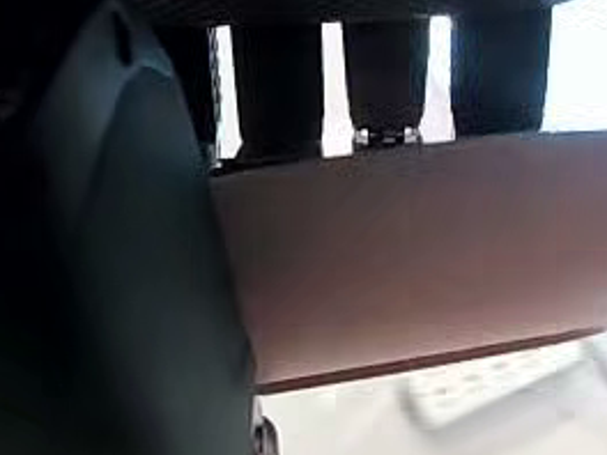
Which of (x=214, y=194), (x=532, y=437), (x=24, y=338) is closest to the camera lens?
(x=24, y=338)

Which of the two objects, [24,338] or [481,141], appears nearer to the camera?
[24,338]

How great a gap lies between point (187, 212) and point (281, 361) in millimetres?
31

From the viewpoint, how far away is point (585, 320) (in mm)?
93

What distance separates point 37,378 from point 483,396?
71.9 cm

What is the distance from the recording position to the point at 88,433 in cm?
5.3

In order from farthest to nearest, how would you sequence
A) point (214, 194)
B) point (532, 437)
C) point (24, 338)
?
point (532, 437), point (214, 194), point (24, 338)

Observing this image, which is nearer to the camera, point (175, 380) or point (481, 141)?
point (175, 380)

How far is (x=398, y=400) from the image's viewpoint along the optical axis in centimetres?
71.7

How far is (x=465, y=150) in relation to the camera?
0.088 m

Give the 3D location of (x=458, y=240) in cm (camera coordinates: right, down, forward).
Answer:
(2.0, 0.2, 8.8)

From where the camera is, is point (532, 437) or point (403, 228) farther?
point (532, 437)

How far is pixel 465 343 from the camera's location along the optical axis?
0.308ft

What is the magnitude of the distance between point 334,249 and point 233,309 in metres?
0.015

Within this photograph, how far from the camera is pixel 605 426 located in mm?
749

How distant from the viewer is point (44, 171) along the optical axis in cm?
4.6

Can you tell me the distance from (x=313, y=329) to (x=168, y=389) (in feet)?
0.101

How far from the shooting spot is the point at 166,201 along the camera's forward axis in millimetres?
61

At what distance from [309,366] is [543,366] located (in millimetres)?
724

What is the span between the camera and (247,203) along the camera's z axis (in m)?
0.086

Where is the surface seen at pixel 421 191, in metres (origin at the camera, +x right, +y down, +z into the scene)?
(0.015, -0.004, 0.087)

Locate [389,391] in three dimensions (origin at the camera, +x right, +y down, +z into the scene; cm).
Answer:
(9.0, 17.2, 72.1)
